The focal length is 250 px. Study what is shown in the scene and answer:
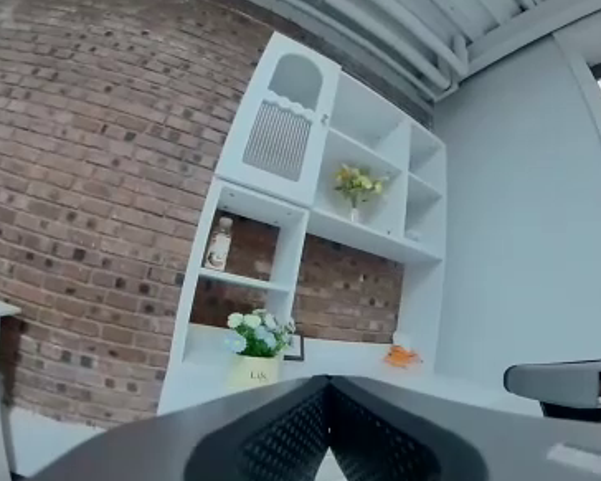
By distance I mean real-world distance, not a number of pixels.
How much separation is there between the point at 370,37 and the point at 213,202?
1.495m

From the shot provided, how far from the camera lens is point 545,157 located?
2.989 ft

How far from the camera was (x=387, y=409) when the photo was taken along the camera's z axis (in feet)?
0.217

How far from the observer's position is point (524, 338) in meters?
0.806

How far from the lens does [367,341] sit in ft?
3.854

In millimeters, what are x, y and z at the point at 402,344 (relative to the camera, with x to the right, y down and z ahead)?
(467, 484, 1039)

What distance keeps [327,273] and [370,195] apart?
0.400 m

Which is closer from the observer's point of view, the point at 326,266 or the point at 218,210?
the point at 218,210

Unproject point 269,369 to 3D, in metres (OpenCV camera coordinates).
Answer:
(-0.075, 0.296, 0.534)

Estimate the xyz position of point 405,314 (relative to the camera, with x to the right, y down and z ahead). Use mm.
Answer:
(517, 368, 1133)

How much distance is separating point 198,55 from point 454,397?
67.05 inches

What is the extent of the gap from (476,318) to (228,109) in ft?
5.069

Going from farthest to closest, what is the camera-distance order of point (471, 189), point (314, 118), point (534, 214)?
1. point (471, 189)
2. point (534, 214)
3. point (314, 118)

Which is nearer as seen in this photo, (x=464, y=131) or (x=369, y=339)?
(x=369, y=339)

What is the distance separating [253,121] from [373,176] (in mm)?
562

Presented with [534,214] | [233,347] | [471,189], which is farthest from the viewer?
[471,189]

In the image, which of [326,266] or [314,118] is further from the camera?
[326,266]

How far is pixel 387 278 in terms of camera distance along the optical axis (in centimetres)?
128.6

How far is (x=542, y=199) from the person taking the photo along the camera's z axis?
89.3 centimetres

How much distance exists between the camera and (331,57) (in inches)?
54.02

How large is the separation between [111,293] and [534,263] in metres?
1.742

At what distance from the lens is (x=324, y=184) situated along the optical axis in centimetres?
107.7

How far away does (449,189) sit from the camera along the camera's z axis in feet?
4.664
